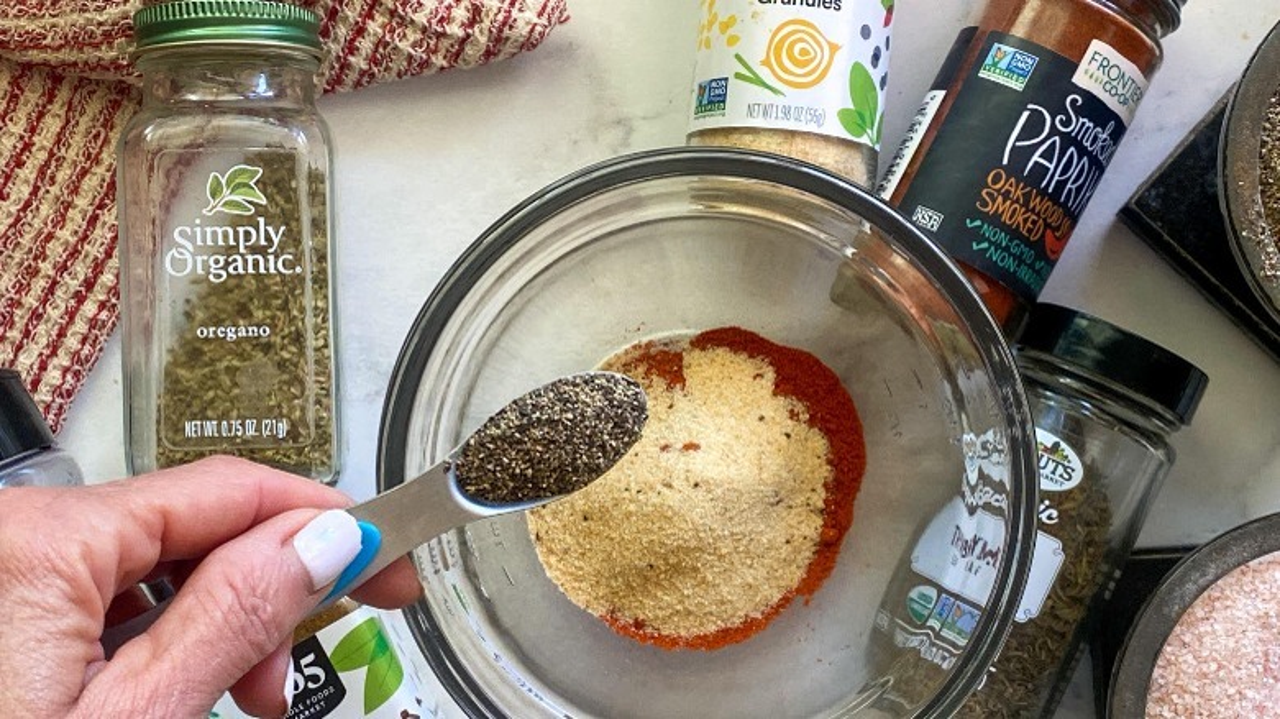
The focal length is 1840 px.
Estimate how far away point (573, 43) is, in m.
0.427
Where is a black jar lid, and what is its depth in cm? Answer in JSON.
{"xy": [1116, 357], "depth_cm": 38.2}
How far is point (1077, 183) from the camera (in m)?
0.390
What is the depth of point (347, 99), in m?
0.426
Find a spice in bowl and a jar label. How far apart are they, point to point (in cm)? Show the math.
Spice in bowl: pixel (713, 494), depth ≈ 38.9 cm
Jar label: pixel (240, 304), depth ≈ 40.3 cm
Gap across the image ≈ 11.1 cm
Depth gap = 40.3 − 38.9 = 1.4 cm
Total distance = √(gap across the image² + depth gap²) = √(11.1² + 1.4²) = 11.2 cm
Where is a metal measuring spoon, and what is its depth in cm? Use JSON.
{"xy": [486, 476], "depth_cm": 36.1}
